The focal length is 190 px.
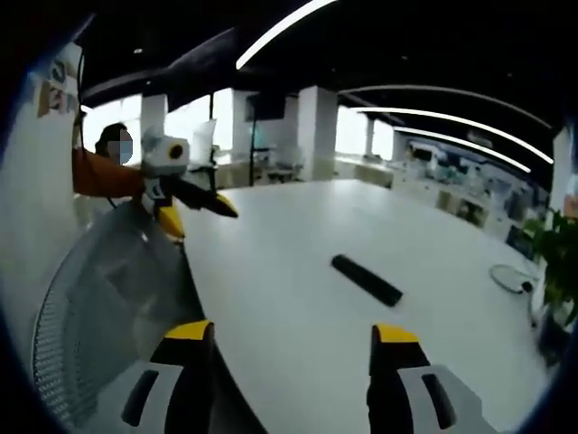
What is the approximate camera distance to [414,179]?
7.527 ft

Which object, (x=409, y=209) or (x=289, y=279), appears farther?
(x=409, y=209)

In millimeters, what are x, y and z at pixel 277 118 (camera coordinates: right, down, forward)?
(-127, -1143, 1710)

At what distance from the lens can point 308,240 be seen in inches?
17.63

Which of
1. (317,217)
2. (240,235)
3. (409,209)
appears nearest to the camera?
(240,235)

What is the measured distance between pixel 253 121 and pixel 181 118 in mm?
1909

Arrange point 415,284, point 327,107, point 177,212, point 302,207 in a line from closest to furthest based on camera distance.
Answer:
1. point 177,212
2. point 415,284
3. point 302,207
4. point 327,107

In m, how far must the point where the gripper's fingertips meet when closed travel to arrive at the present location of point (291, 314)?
0.14

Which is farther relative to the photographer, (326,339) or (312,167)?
(312,167)

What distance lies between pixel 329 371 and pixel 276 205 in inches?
21.90

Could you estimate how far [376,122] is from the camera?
416.2 cm

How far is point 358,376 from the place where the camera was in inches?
6.46

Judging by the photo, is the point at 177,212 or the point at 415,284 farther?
the point at 415,284

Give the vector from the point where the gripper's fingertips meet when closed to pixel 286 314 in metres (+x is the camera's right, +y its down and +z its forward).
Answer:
(-0.016, 0.062, 0.126)

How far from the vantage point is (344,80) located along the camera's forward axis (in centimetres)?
279.0

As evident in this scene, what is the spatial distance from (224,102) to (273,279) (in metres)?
3.81

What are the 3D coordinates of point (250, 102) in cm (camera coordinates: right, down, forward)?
(-43.8, -142.3, 174.3)

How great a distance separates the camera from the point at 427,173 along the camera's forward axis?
265.7 cm

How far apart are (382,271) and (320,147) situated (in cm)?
369.7

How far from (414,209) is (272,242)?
736 mm

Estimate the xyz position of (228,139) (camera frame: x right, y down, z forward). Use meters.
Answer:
(-1.173, -1.726, 3.188)

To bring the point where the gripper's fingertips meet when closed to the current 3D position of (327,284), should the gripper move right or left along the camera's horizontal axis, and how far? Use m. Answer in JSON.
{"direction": "right", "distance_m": 0.053}

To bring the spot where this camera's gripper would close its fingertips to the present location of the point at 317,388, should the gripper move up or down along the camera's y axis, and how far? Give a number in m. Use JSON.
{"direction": "down", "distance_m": 0.114}

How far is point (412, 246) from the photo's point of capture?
45.0 cm

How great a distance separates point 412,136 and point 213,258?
538.5 cm

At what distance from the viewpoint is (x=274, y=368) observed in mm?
176

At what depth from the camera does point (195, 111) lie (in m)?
2.62
